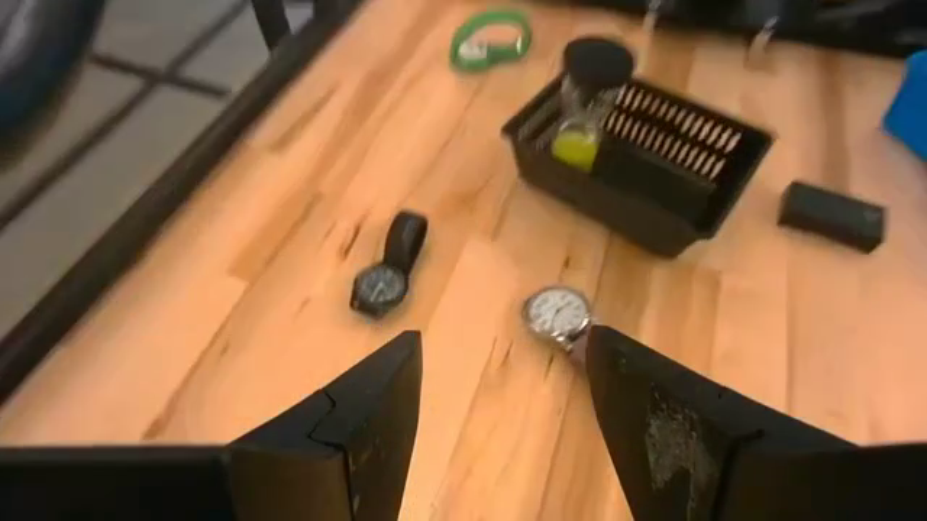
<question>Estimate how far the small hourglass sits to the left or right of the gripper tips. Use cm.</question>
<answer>right: 6.8</answer>
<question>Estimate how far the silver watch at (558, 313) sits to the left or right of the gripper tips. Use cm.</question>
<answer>right: 4.6</answer>
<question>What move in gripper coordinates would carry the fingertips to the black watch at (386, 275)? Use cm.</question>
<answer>left: 6.4 / down: 5.8 / forward: 19.4</answer>
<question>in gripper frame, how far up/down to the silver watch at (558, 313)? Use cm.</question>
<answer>down: 7.3</answer>
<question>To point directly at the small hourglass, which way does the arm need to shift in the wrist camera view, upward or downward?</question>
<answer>up</answer>
